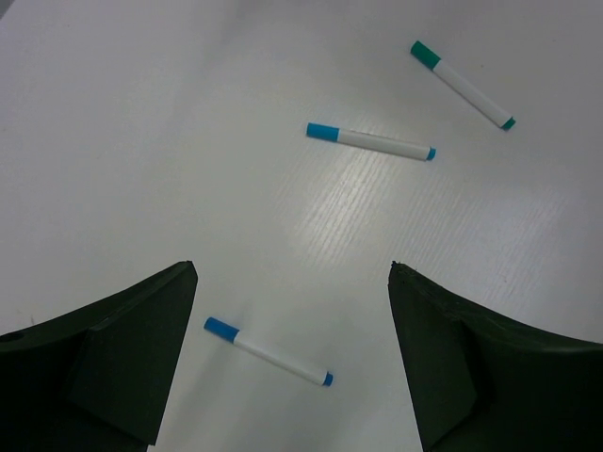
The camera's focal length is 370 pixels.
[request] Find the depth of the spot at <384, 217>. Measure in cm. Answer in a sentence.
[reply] The depth of the spot at <384, 217> is 34.2 centimeters.
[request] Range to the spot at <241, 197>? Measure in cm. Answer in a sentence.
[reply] The distance between the camera and the spot at <241, 197> comes out to 34.9 centimeters.
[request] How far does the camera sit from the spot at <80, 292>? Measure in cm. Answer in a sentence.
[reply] The spot at <80, 292> sits 34.2 centimeters from the camera.
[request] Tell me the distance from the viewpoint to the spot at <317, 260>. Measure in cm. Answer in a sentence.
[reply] The spot at <317, 260> lies at roughly 33.8 centimeters from the camera.
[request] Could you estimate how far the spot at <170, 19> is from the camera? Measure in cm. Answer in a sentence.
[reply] The picture puts the spot at <170, 19> at a depth of 37.8 centimeters.
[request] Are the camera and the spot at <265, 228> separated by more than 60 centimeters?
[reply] nope
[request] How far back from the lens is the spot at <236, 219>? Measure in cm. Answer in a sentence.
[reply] Measured from the camera, the spot at <236, 219> is 34.6 centimeters away.
